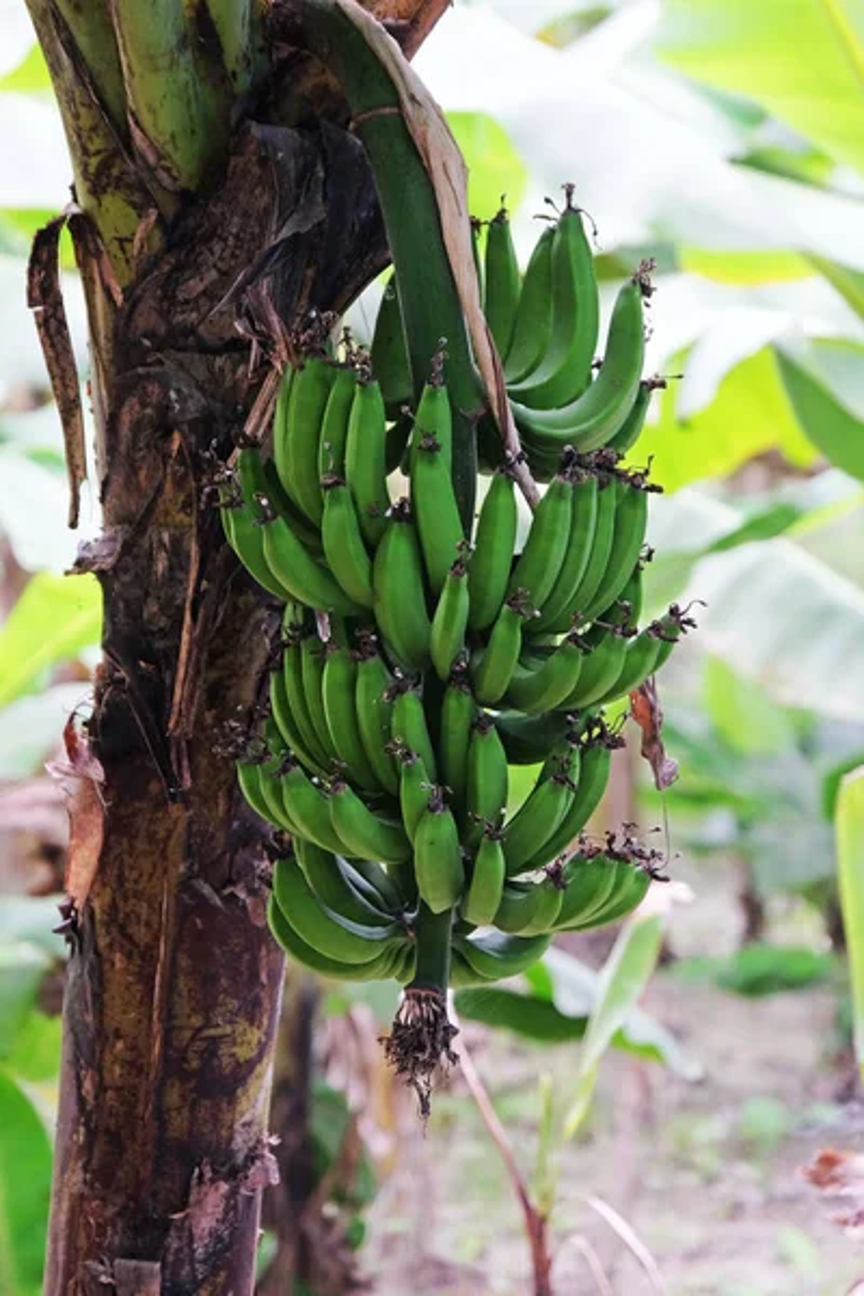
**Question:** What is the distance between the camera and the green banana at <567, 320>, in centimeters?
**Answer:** It's about 182.9 centimeters away.

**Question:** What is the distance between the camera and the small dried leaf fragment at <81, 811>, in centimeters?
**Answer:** It's about 198.7 centimeters away.

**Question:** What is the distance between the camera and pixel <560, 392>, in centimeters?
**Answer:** It's about 183.4 centimeters away.

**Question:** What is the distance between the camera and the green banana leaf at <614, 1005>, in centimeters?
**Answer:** It's about 296.4 centimeters away.

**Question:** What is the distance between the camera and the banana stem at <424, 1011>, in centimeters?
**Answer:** It's about 168.9 centimeters away.

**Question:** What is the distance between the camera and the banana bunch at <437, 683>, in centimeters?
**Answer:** It's about 173.5 centimeters away.

